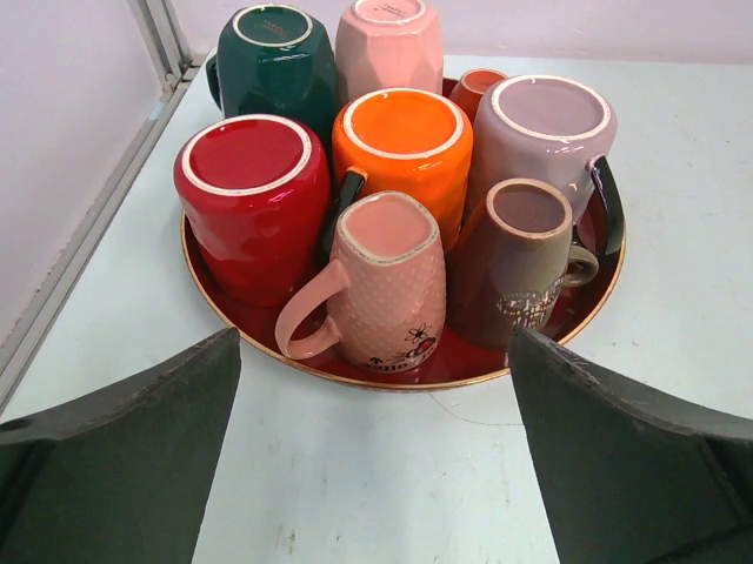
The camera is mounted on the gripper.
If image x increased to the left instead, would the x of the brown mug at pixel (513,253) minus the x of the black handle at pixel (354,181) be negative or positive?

Negative.

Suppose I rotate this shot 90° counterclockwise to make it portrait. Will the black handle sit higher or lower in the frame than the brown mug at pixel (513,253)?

Lower.

